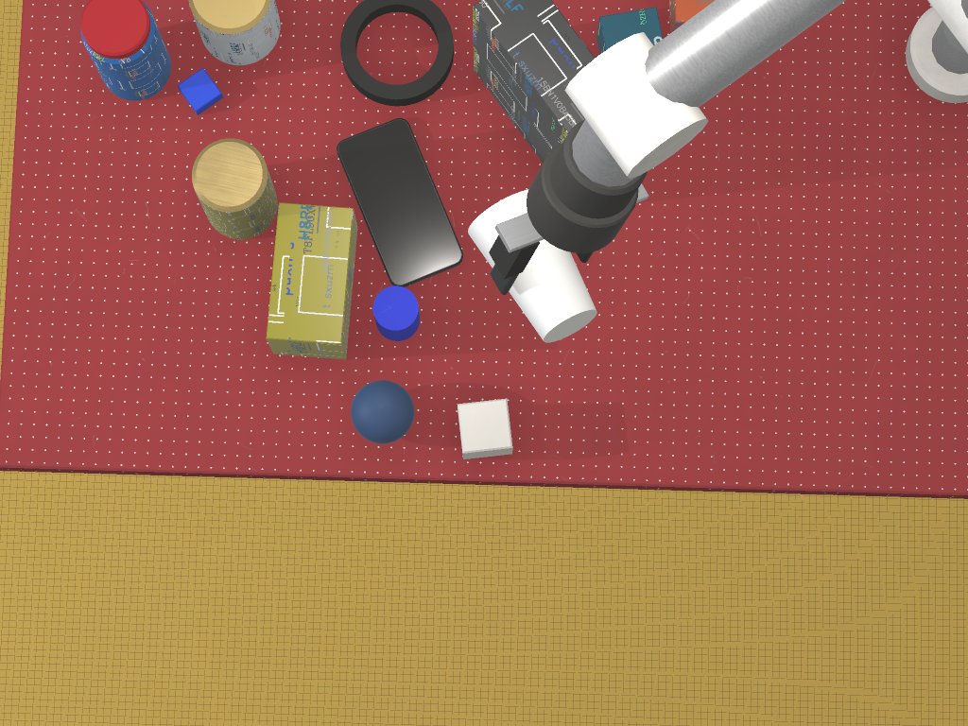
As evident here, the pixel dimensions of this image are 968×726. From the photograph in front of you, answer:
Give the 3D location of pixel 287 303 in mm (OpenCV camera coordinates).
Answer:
(-172, -52, 2374)

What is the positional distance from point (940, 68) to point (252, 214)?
637 millimetres

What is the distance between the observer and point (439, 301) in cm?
245.9

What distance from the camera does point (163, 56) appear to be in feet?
7.980

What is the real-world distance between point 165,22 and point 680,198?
1.646ft

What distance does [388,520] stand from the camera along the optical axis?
314.9cm

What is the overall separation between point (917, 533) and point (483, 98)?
0.937 m

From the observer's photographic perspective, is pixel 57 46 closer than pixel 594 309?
No

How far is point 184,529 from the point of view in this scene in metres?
3.147

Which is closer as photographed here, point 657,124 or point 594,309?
point 657,124

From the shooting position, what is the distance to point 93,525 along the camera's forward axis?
10.328 feet

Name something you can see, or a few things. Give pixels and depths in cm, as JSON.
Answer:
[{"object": "box", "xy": [312, 281], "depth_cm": 237.8}, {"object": "block", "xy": [200, 91], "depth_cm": 247.4}]

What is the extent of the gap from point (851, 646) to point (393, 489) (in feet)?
1.835

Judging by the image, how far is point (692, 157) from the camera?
8.137 ft

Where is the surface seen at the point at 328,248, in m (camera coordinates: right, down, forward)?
(-0.137, -0.101, 2.383)

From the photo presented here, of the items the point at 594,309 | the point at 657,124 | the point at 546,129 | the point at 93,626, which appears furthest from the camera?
the point at 93,626

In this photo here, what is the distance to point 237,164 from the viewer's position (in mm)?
2354

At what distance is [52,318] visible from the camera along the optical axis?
2.456m
